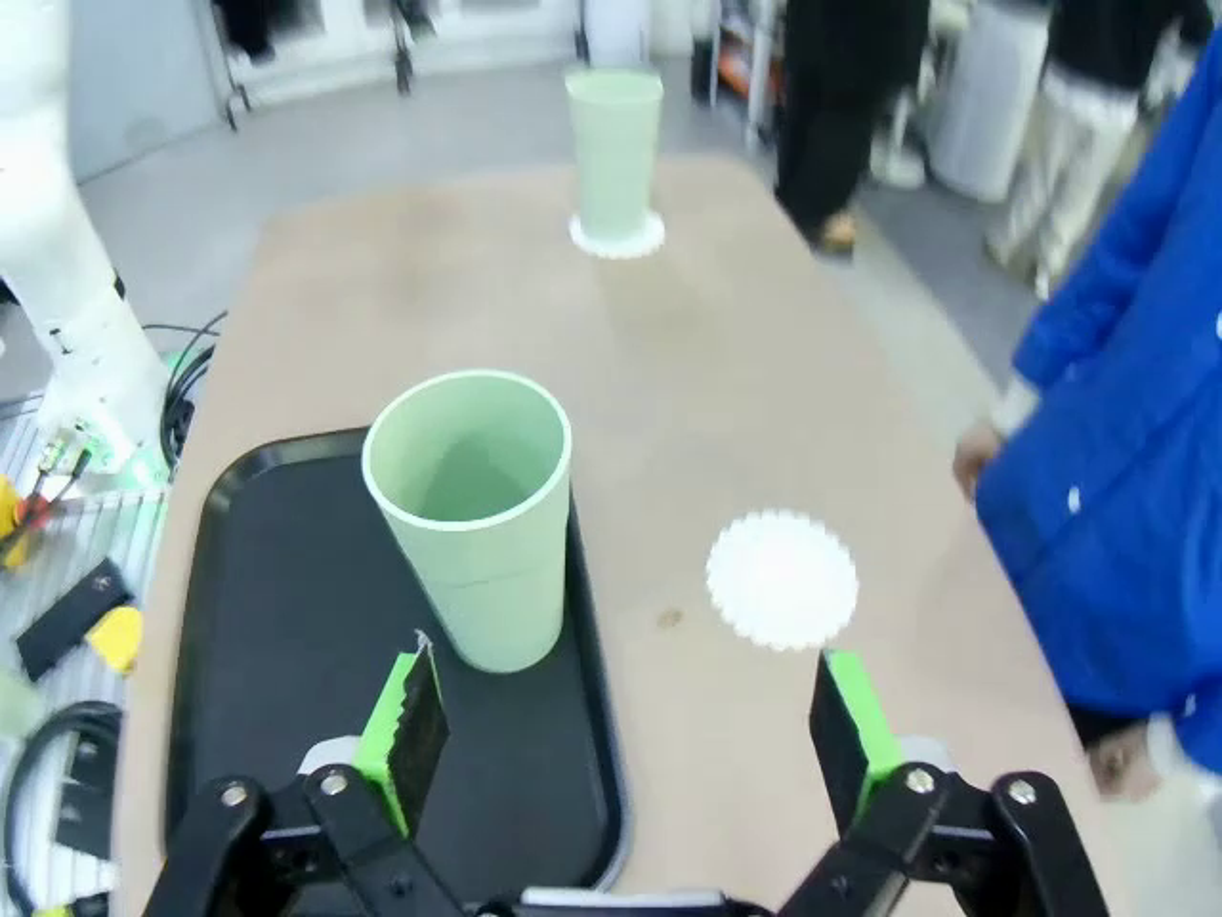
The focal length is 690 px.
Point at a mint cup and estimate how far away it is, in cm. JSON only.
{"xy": [464, 457], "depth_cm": 33.5}
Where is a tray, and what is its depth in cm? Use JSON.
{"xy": [308, 600], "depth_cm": 40.0}
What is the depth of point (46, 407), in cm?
59.1
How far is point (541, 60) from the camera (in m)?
3.486
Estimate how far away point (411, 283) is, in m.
0.619
